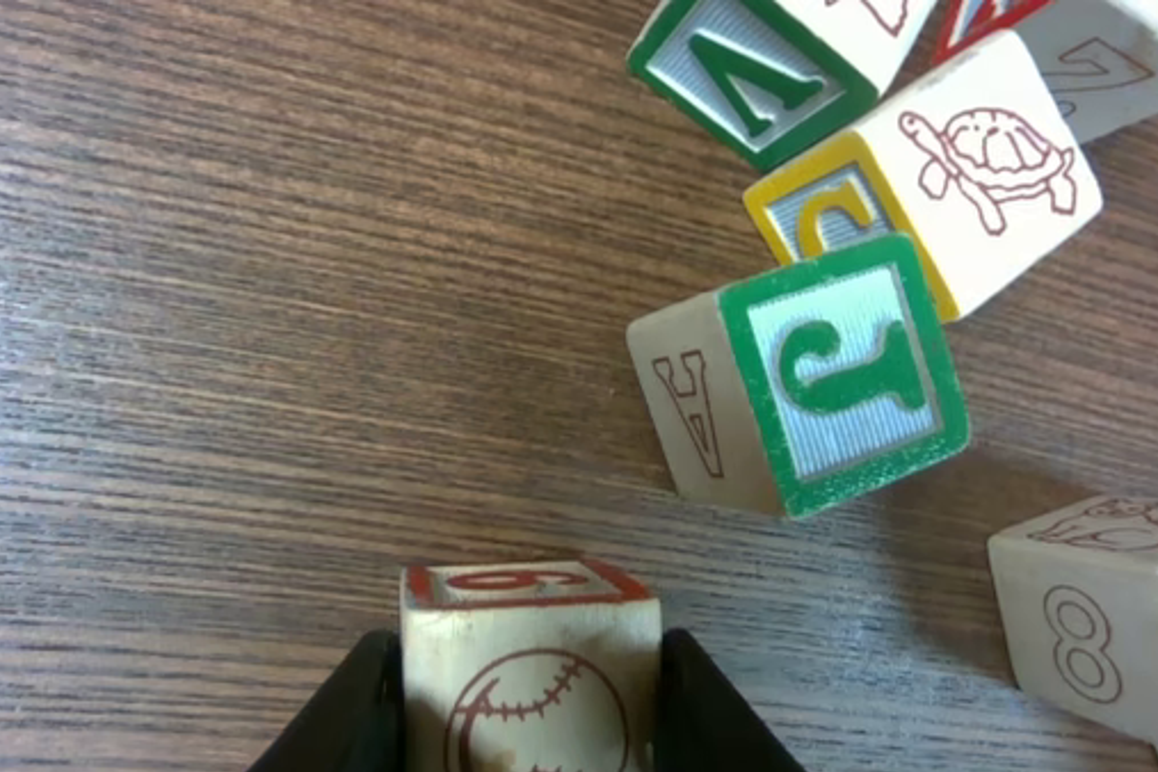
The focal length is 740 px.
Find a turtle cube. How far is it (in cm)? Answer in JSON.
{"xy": [976, 158], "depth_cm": 9.7}
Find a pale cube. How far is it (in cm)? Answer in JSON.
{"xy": [533, 700], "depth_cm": 8.1}
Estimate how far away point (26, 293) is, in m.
0.097
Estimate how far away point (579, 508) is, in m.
0.114
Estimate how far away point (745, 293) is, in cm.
8.9
